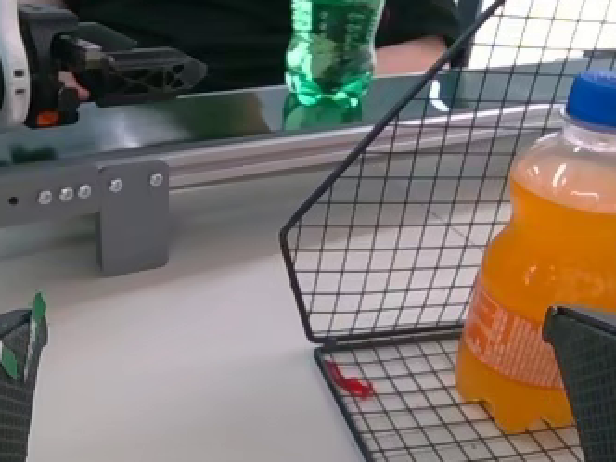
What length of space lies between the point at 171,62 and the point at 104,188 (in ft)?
0.27

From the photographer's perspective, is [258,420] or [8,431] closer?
[8,431]

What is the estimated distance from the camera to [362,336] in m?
0.39

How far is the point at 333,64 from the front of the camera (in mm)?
529

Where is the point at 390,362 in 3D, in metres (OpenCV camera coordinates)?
(0.042, 0.068, 0.377)

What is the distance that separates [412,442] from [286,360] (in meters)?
0.08

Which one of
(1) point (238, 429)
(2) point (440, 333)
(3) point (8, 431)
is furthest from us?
(2) point (440, 333)

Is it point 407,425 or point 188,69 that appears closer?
point 407,425

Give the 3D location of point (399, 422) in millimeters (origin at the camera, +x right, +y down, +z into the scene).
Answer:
(42, 89, 339)

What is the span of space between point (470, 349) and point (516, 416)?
3.6 centimetres

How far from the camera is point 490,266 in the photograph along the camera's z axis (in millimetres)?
323

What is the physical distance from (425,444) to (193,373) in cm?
11.4

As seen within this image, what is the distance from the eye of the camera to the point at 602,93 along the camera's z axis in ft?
0.93

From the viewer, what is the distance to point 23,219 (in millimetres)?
378

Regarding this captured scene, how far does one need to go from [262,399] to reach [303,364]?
0.116 ft

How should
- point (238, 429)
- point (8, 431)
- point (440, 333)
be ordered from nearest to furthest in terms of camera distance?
point (8, 431), point (238, 429), point (440, 333)

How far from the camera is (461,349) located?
1.154 feet

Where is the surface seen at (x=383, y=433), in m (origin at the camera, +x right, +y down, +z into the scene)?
(0.034, 0.092, 0.331)

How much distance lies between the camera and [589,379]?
94 mm

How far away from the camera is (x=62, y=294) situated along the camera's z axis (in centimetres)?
40.4

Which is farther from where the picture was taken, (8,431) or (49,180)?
(49,180)

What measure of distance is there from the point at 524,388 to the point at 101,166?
0.24 metres

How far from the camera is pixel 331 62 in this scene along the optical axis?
528 mm
